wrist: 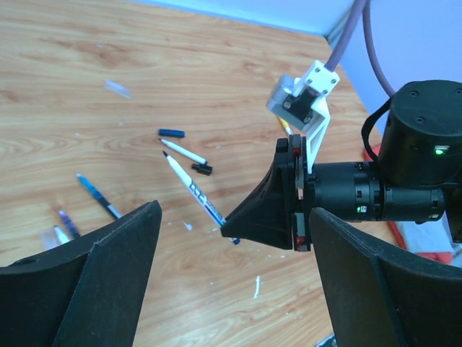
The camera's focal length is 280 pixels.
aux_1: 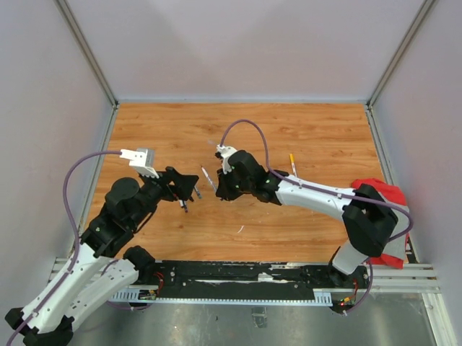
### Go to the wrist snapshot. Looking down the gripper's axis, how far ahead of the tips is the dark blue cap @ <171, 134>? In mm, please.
266

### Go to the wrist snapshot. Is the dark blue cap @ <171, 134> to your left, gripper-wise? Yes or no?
yes

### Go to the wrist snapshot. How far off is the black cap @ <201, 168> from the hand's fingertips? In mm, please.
313

